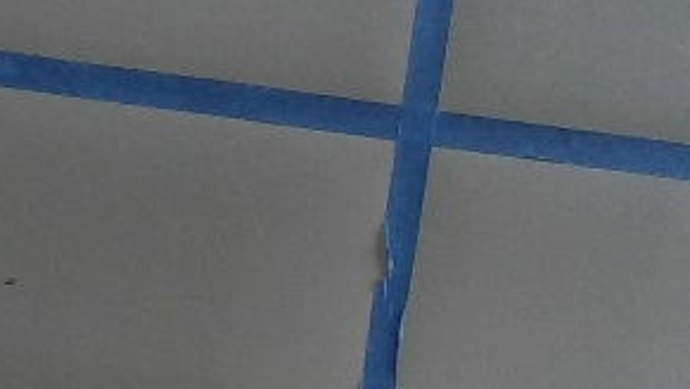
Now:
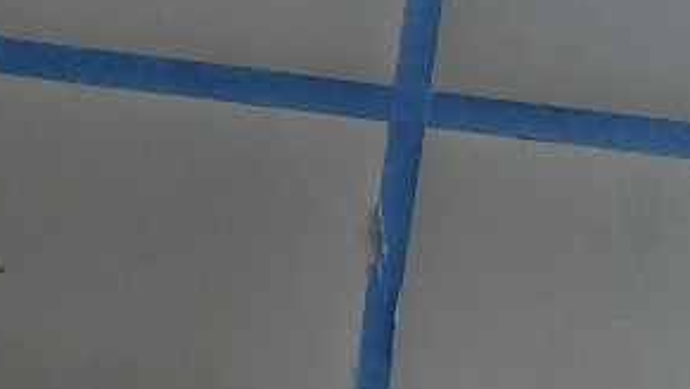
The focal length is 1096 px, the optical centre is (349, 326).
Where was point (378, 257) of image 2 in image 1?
[384, 274]
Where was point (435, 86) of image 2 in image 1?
[442, 106]
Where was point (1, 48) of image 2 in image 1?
[12, 63]
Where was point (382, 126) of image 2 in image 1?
[389, 145]
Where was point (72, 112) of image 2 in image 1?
[82, 127]
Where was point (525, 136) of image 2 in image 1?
[530, 156]
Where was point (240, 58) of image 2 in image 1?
[249, 75]
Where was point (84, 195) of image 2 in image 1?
[93, 210]
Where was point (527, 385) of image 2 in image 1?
out of view
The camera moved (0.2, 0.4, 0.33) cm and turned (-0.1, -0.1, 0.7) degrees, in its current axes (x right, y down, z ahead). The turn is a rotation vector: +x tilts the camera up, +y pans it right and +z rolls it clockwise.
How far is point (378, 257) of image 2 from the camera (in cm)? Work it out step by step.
In image 1: (384, 274)
Lens distortion: small
Corrected for the turn = (384, 274) rotated by (0.1, 0.1, -0.7) degrees = (385, 272)
Disparity in y = 272 - 257 = 15 px
Pixels from centre = 272 - 326 = -54 px
Depth = (focal length × move down - pixels from centre × move ahead) / disparity = (1096 × 0.4 - (-54) × 0.33) / 15 = (438.4 - (-17.82)) / 15 = 456.22 / 15 = 30.4 cm
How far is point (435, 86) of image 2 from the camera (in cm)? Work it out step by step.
In image 1: (442, 106)
Lens distortion: small
Corrected for the turn = (442, 106) rotated by (0.1, 0.1, -0.7) degrees = (441, 103)
Disparity in y = 103 - 86 = 17 px
Pixels from centre = 103 - 326 = -223 px
Depth = (focal length × move down - pixels from centre × move ahead) / disparity = (1096 × 0.4 - (-223) × 0.33) / 17 = (438.4 - (-73.59)) / 17 = 511.99 / 17 = 30.1 cm
